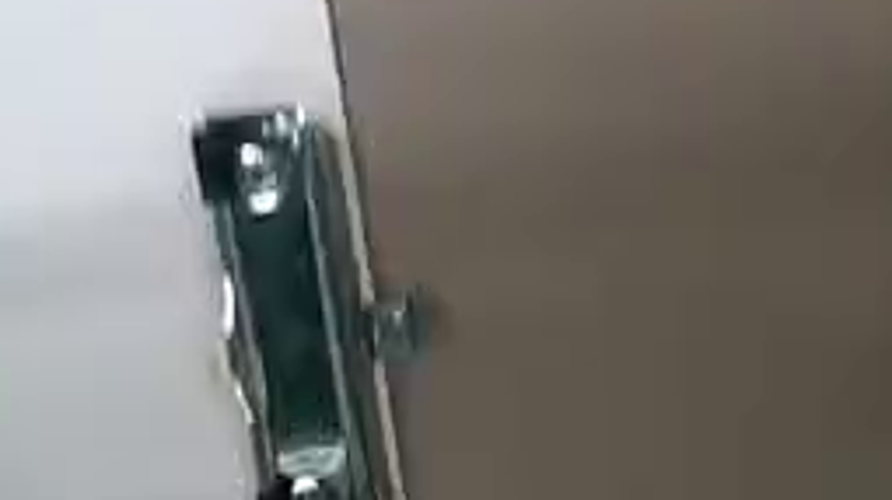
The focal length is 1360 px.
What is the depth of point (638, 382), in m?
0.29
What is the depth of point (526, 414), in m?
0.29
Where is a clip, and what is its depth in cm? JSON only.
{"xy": [292, 333], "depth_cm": 27.6}
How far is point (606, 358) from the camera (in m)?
0.28
